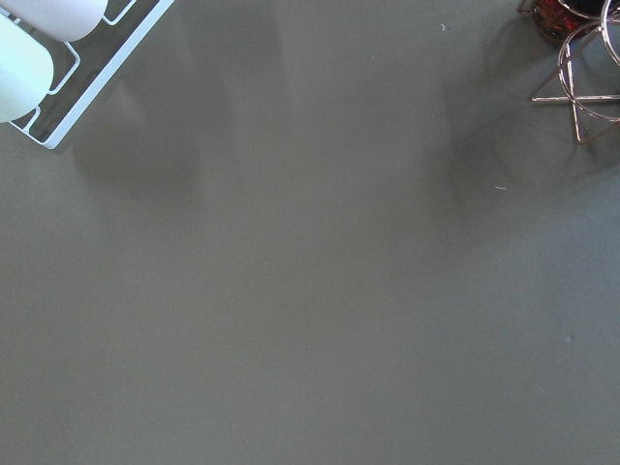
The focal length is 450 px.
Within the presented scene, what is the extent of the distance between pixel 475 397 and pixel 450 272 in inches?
4.11

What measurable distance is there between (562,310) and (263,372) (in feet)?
0.846

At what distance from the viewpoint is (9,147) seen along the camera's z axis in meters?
0.413

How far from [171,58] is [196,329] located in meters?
0.252

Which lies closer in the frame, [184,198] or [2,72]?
[2,72]

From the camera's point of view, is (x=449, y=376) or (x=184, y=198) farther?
(x=184, y=198)

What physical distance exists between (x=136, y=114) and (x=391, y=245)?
0.262 m

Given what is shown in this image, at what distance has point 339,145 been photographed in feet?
1.337

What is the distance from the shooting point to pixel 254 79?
41.9 cm

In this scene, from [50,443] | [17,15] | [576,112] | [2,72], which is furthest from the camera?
[576,112]

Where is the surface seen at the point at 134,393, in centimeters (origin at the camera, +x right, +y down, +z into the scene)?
(-14.8, 13.3, 37.8)

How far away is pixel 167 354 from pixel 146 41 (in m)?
0.290

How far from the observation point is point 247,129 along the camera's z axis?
412mm

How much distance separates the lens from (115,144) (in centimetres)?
41.2

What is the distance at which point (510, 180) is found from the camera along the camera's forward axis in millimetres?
400

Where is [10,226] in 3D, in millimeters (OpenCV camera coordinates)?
(-269, -8, 402)

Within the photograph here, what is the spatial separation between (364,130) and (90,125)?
25.2 cm

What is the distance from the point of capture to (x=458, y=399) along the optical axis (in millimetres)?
372

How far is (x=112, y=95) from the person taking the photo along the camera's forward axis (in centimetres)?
41.9

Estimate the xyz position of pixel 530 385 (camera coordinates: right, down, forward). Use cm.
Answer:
(18.2, 12.4, 37.3)

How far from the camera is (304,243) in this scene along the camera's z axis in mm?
395

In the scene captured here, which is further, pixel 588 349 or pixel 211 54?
pixel 211 54

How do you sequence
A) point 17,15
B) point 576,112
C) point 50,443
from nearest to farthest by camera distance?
point 17,15 < point 50,443 < point 576,112
